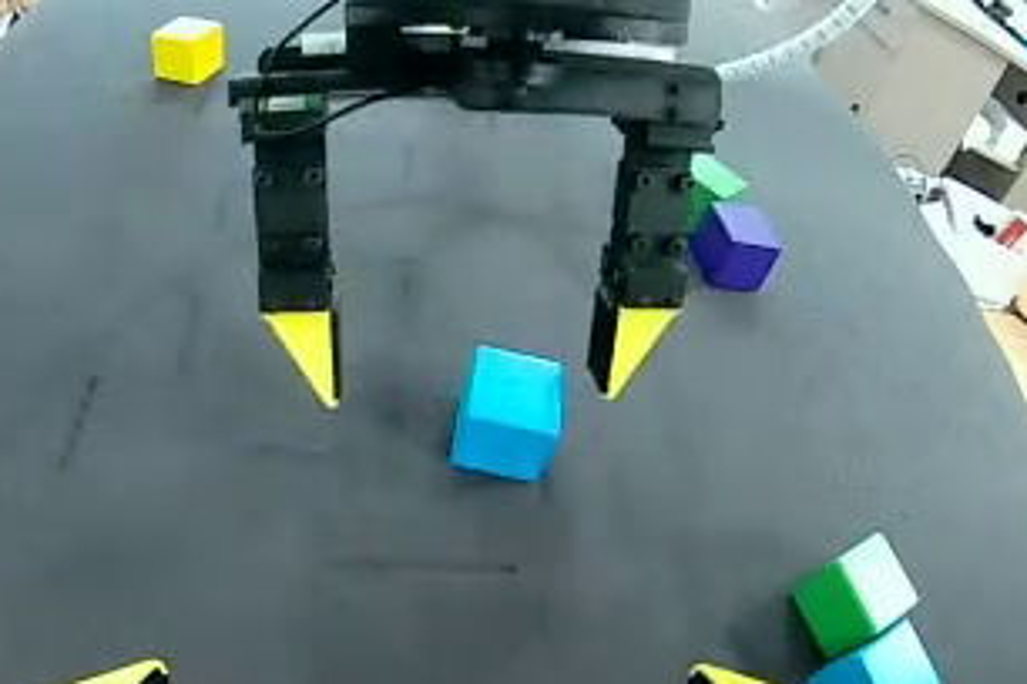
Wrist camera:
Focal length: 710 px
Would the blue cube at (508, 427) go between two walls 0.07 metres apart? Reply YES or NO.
YES.
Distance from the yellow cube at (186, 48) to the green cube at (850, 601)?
0.413 metres.
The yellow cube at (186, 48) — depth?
0.343 metres.
